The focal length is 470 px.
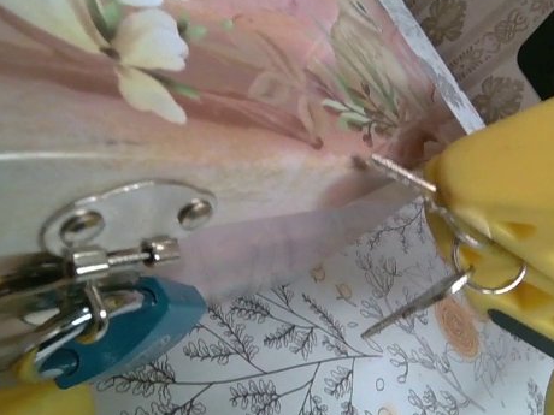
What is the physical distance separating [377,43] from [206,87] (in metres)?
0.080

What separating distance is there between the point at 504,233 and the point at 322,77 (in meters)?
0.046

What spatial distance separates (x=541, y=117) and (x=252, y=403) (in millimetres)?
114

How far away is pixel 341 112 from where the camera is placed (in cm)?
9.2

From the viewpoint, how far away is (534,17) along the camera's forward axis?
570mm

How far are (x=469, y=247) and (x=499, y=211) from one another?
0.011 metres

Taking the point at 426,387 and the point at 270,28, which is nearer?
the point at 270,28

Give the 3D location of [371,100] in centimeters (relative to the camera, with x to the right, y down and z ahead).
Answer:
(2.2, -2.4, 10.6)

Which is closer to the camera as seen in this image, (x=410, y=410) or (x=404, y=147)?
(x=404, y=147)

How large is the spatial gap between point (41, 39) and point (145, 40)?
0.58 inches

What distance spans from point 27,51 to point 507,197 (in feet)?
0.241

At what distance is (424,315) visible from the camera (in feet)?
0.776

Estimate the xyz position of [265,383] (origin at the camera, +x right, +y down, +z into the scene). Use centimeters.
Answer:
(-0.4, 5.7, 15.2)

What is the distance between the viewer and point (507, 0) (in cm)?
59.0

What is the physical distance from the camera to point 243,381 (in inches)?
5.79

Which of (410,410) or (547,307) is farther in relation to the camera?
(410,410)

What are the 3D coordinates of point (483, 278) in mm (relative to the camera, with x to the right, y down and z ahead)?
(43, 15, 94)

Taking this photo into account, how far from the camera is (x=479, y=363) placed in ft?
0.810

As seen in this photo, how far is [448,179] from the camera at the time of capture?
87 millimetres

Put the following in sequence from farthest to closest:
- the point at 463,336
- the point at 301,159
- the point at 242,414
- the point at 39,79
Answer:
the point at 463,336
the point at 242,414
the point at 301,159
the point at 39,79

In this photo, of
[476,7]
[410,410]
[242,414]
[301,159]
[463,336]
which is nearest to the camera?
[301,159]

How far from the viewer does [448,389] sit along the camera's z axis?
0.216 meters

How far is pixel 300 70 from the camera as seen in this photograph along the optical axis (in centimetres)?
9.0
